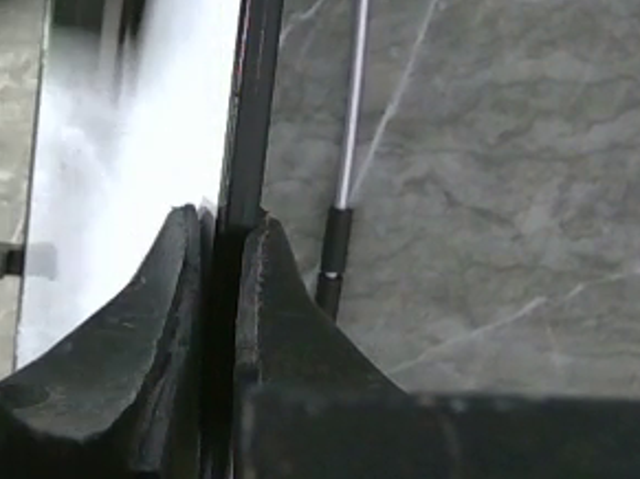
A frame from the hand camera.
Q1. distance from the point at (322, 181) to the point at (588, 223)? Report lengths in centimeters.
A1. 10.6 cm.

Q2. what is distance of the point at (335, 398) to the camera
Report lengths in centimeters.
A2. 3.6 cm.

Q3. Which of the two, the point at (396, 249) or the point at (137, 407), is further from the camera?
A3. The point at (396, 249).

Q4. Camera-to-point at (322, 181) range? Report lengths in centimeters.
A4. 35.9 cm.

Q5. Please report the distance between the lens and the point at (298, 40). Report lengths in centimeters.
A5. 35.7 cm.

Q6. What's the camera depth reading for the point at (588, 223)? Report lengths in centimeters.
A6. 31.5 cm.

